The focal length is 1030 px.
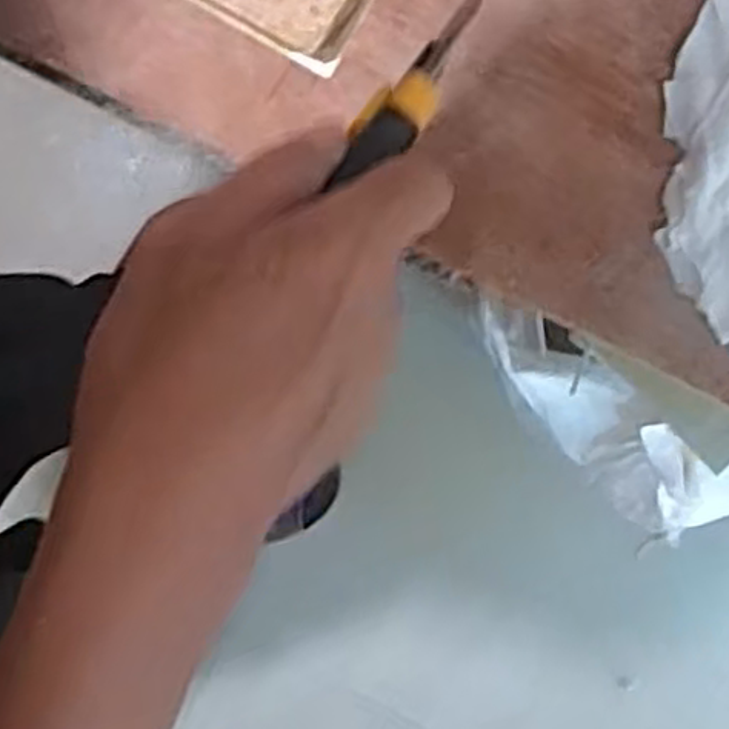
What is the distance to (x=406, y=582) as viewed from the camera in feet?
4.361

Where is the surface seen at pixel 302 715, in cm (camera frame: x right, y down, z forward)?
(-6.4, 40.3, 131.9)

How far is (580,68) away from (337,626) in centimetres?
104.9

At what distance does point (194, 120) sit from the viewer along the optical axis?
41.2 cm

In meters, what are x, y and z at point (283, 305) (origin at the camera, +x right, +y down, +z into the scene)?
(-0.021, -0.017, 0.284)

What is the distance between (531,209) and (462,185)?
0.093ft

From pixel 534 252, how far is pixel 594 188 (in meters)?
0.034

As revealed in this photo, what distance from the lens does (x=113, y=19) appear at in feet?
1.339

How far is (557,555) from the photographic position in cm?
128.5

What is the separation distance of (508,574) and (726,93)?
1007 mm

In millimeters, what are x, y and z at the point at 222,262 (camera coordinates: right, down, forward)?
(-38, -29, 286)

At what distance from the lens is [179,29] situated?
1.326 feet

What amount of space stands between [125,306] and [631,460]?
0.517 metres

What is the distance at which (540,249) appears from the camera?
1.262 ft

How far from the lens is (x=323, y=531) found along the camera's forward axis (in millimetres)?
1334

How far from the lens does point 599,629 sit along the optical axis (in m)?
1.280

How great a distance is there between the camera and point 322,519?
1.333 m
